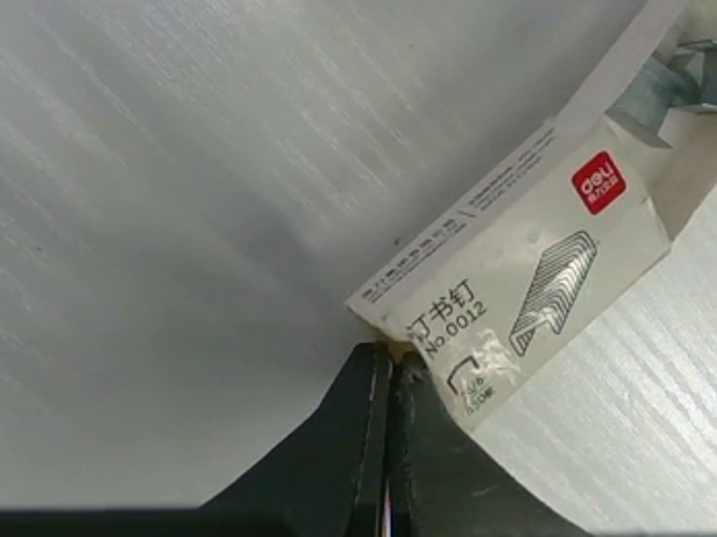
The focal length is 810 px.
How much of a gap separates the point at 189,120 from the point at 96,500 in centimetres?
6.7

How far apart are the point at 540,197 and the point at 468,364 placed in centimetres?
3.0

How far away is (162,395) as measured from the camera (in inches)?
5.48

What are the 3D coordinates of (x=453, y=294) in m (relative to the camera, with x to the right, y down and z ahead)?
(0.015, 0.004, 0.131)

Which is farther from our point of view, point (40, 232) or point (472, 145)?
point (472, 145)

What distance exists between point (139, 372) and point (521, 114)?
83 millimetres

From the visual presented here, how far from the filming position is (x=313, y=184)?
5.51 inches

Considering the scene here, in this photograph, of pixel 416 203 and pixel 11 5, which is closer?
pixel 11 5

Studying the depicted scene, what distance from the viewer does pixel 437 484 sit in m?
0.09

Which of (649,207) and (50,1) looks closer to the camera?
(50,1)

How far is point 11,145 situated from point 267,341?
5.2 centimetres

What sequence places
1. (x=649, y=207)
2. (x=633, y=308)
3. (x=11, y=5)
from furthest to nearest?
(x=633, y=308) → (x=649, y=207) → (x=11, y=5)

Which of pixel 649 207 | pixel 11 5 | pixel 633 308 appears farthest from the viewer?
pixel 633 308

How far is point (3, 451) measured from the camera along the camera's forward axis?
0.434ft

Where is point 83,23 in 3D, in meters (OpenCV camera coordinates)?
(-0.041, -0.037, 0.122)

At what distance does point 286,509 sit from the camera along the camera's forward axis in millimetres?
79

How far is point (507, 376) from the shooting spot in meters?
0.14

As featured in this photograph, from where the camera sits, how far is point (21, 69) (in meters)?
0.12

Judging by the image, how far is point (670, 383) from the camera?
0.18 meters

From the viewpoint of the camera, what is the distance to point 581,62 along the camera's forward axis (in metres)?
0.15

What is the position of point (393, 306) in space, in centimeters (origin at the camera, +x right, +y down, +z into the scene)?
(0.6, 0.6, 13.0)

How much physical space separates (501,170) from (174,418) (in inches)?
2.84

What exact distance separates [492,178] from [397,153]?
1.8cm
